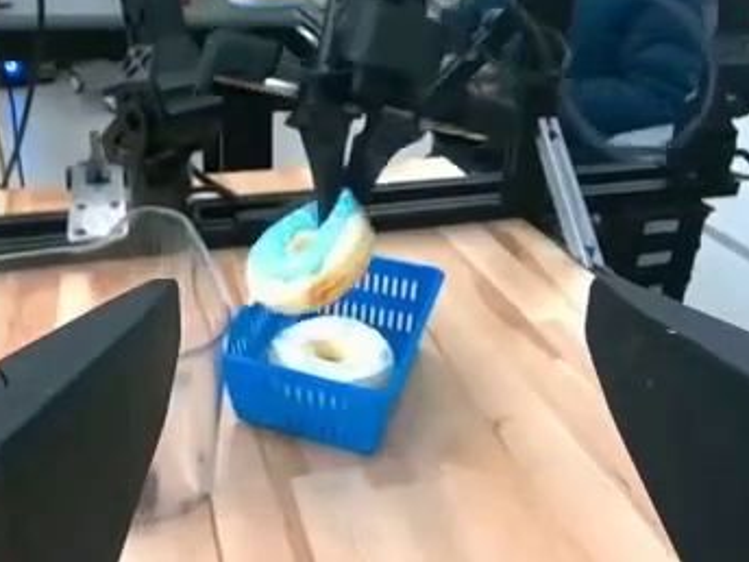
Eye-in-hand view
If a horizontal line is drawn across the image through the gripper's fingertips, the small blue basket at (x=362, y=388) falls below it.
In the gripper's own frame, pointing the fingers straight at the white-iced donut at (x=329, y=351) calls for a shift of 0.8 cm left and 20.7 cm down.
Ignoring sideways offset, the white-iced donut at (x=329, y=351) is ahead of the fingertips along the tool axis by 29.9 cm.
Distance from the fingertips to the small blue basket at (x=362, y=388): 29.7 cm.
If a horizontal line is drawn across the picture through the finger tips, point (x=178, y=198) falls above it.
